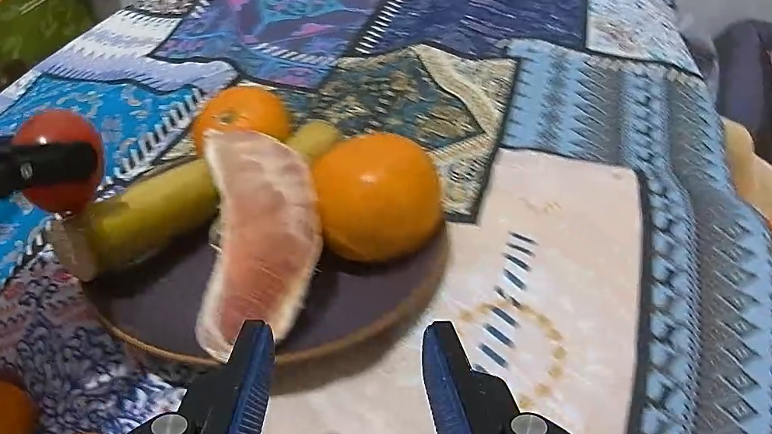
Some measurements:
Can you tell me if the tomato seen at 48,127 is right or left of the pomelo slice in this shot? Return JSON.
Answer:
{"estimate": "left"}
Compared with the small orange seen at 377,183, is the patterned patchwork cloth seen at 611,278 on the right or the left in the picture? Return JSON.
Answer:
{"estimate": "right"}
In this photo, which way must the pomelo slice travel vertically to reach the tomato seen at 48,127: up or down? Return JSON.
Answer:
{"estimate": "up"}
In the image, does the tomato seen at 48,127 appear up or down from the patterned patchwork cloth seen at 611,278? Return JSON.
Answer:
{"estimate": "up"}
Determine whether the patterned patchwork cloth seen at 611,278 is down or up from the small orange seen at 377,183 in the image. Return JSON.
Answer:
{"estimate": "down"}
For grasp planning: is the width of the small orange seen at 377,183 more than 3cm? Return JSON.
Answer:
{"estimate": true}
